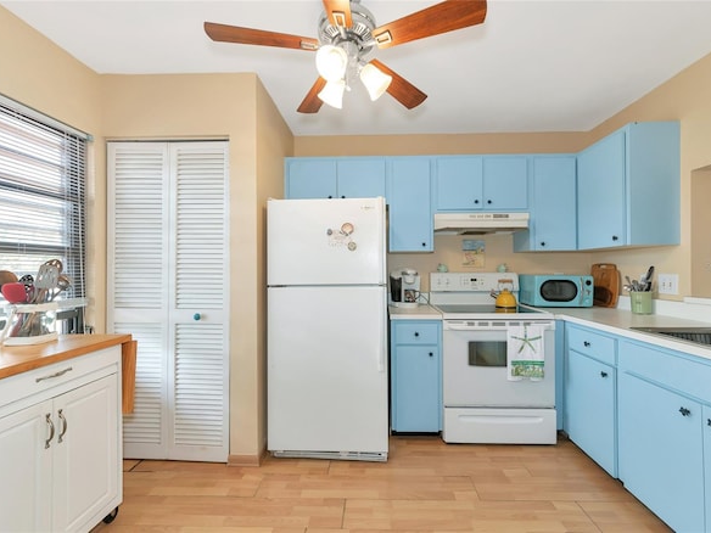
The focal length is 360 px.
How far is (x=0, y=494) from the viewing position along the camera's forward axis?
4.05 ft

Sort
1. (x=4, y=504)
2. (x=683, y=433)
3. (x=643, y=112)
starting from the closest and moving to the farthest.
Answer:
(x=4, y=504) < (x=683, y=433) < (x=643, y=112)

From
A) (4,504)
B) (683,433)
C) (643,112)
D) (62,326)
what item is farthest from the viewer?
(643,112)

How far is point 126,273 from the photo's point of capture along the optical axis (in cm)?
234

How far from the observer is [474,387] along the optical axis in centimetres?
254

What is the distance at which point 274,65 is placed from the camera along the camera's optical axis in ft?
7.24

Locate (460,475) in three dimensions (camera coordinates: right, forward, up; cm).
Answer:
(63, 217, -126)

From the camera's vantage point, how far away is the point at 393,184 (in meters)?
3.01

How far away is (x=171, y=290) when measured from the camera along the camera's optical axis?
2319 mm

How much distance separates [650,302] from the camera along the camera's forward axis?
243 cm

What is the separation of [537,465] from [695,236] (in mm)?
1723

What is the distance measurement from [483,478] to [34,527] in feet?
6.95

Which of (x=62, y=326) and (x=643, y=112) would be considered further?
(x=643, y=112)

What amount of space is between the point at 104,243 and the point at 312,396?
1646 mm

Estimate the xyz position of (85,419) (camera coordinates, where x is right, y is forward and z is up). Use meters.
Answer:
(-1.17, 1.58, -0.66)

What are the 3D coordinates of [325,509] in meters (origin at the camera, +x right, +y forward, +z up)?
(-0.15, 1.88, -1.26)

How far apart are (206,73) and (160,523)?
8.37 ft

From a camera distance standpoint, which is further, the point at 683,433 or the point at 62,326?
the point at 62,326

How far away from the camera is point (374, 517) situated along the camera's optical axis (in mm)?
1814

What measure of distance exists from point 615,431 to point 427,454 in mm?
1101

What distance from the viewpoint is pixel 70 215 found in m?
2.17

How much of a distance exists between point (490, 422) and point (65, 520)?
7.70ft
